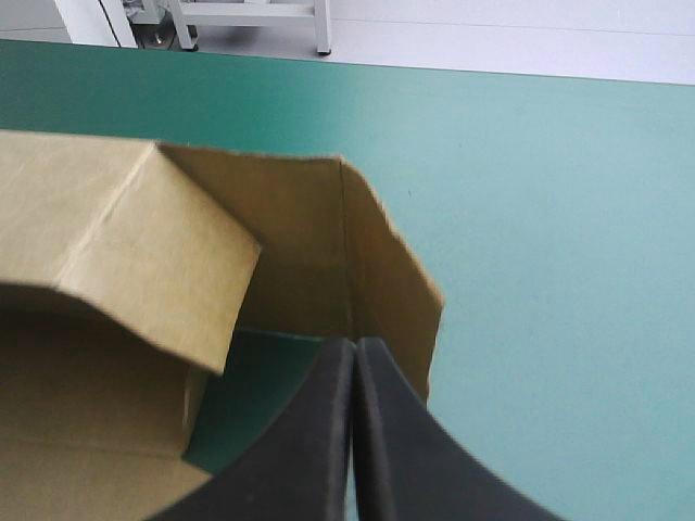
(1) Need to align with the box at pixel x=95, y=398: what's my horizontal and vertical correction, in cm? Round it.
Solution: 18 centimeters to the left, then 17 centimeters down
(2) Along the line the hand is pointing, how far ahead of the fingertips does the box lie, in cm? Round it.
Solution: 21 centimeters
